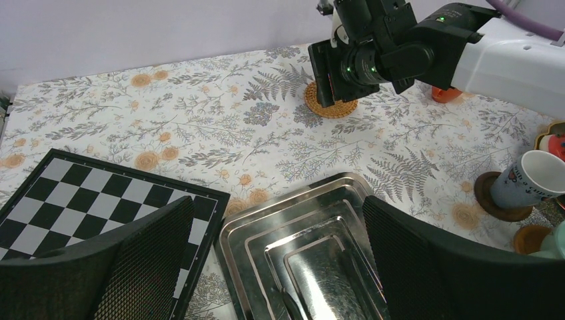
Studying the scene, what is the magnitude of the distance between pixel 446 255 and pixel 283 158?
1.399ft

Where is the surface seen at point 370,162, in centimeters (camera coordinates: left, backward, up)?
(-15.1, -50.1, 0.1)

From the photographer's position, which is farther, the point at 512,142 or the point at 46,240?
the point at 512,142

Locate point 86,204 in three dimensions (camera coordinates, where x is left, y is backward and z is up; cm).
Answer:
(29.4, -42.3, -6.1)

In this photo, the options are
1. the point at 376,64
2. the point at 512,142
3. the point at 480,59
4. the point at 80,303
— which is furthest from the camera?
the point at 512,142

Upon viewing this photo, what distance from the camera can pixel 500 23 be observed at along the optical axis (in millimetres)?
261

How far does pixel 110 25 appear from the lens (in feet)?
1.698

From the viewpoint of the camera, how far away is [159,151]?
0.499 m

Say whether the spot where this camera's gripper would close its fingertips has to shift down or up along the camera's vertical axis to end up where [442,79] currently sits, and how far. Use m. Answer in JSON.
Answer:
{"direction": "up", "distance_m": 0.104}

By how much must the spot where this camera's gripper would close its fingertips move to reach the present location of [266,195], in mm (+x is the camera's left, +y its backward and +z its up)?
(25, -313, -34)

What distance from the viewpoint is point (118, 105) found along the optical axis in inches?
21.67

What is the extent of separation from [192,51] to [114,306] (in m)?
0.618

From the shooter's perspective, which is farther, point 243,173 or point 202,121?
point 202,121

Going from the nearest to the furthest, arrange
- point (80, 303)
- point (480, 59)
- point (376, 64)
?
1. point (80, 303)
2. point (480, 59)
3. point (376, 64)

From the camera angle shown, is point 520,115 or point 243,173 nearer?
point 243,173

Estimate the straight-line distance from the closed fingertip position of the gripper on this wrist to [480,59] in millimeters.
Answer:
237

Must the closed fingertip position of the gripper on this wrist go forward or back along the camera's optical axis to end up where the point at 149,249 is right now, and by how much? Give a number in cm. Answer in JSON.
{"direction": "back", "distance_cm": 5.5}

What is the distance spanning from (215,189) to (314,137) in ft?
0.651

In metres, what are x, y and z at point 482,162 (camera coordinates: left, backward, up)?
(-0.357, -0.509, 0.001)

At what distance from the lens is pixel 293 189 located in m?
0.470

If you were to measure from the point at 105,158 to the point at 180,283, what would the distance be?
26.4cm

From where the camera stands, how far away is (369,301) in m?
0.386

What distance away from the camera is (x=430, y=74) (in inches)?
11.59

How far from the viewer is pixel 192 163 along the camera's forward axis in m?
0.489

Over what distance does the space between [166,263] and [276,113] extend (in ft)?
1.519

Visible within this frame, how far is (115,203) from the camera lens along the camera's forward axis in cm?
42.5

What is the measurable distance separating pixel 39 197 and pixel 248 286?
34.1 centimetres
